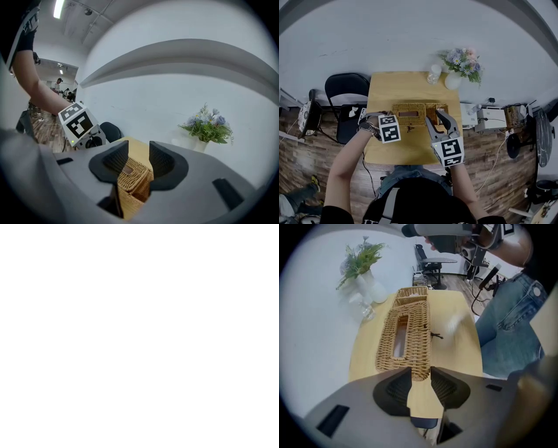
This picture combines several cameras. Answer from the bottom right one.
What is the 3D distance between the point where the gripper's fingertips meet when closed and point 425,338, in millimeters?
54

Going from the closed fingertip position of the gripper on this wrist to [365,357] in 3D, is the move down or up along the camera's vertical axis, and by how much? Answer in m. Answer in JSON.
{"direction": "down", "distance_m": 0.047}

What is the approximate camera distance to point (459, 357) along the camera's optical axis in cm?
20.3

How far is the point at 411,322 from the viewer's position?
0.523 ft

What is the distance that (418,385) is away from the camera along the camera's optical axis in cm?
18.2

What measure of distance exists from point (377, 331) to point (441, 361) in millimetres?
301

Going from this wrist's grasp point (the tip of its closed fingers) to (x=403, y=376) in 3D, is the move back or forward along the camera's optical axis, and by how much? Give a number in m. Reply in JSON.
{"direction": "back", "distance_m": 0.038}

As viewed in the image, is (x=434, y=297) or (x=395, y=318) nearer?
(x=395, y=318)

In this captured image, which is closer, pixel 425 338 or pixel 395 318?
pixel 425 338

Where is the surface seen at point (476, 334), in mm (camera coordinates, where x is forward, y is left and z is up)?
(224, -237, 2)

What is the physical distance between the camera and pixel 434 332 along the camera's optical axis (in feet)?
0.81

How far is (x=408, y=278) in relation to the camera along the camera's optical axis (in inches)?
43.22

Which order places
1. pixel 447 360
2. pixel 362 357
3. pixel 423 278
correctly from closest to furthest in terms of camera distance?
pixel 447 360 < pixel 362 357 < pixel 423 278

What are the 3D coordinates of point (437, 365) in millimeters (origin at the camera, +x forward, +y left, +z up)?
(202, -59, -98)

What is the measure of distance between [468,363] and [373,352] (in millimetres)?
370

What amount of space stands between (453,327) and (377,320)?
365 millimetres

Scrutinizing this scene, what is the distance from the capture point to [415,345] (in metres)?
0.14

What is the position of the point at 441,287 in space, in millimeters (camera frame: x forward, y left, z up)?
(1513, -578, 1309)

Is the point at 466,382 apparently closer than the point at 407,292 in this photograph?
Yes

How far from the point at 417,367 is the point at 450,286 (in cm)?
233.0

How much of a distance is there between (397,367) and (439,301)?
0.33 m

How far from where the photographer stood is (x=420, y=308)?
0.570 feet

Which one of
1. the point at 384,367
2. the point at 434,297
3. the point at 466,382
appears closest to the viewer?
the point at 466,382

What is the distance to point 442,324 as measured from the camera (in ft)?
0.84

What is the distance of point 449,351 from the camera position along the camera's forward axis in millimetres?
215

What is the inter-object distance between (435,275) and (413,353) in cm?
279.8

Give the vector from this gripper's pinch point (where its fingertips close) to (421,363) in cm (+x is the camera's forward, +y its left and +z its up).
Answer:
(0.9, 0.6, 0.0)
